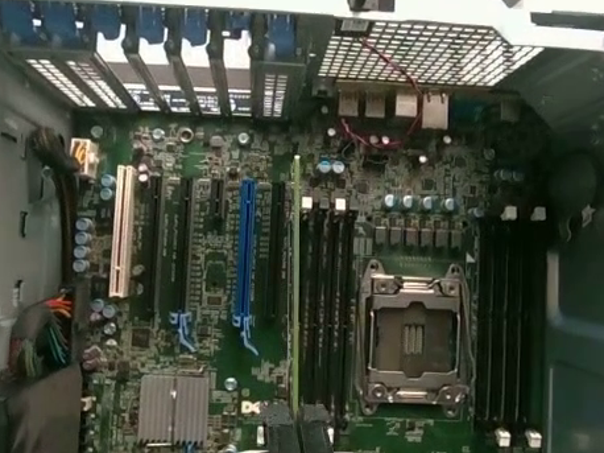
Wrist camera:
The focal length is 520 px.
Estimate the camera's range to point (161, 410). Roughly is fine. Approx. 33 cm.
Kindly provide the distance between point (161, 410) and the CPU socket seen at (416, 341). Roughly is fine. Approx. 17 cm.
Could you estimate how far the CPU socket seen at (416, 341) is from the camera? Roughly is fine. Approx. 36 cm.
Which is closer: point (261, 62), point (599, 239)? Point (261, 62).
